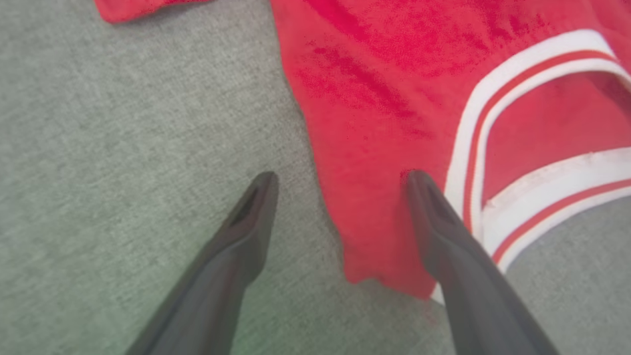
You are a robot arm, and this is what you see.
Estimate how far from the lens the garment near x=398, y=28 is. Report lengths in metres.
Around 0.117 metres.
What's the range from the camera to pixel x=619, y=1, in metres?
I'd say 0.145 metres.
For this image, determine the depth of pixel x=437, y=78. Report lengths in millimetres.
Close to 116 millimetres.
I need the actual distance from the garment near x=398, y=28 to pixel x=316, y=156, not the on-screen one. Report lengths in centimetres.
They're about 5.7 centimetres apart.
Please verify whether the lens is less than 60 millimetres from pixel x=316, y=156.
no
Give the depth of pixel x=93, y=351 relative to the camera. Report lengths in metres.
Roughly 0.099 metres from the viewpoint.
